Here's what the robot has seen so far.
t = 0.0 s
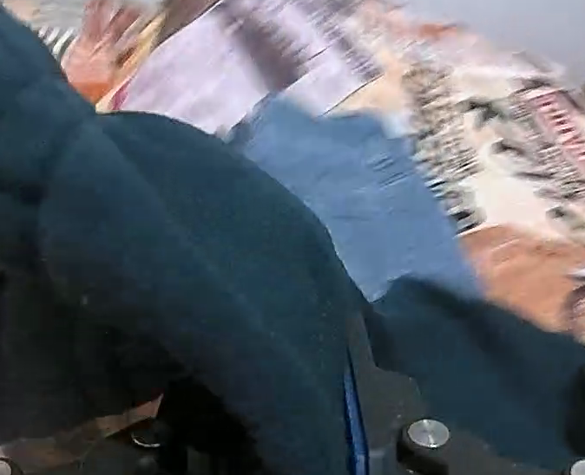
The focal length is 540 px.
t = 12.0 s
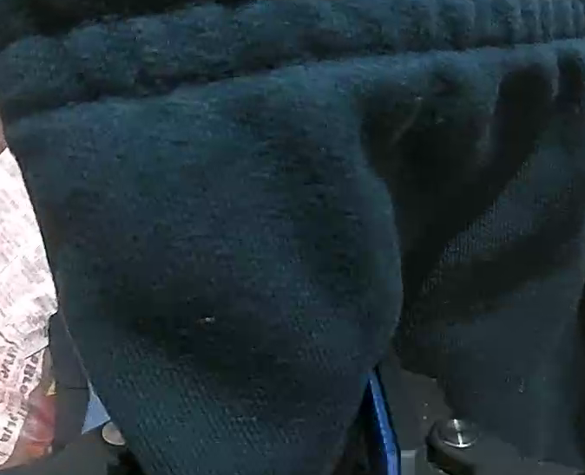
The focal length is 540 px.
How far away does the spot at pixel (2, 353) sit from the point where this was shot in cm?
about 39.0 cm
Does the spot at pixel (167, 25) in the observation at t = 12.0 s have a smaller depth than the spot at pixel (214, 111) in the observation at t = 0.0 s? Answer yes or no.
yes
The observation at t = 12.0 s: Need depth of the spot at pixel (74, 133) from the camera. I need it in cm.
about 6.3 cm
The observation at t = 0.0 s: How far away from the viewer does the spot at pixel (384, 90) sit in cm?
about 60.9 cm
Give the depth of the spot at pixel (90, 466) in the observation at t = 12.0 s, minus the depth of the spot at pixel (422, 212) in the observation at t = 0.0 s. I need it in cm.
-39.0 cm
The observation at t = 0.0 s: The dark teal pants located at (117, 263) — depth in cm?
about 6.5 cm
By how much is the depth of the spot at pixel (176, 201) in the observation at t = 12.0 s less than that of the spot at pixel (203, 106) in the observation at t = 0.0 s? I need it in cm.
50.4 cm
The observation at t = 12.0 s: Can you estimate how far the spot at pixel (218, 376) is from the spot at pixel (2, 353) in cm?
about 39.9 cm
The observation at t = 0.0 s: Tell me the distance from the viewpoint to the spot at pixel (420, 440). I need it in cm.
about 7.8 cm
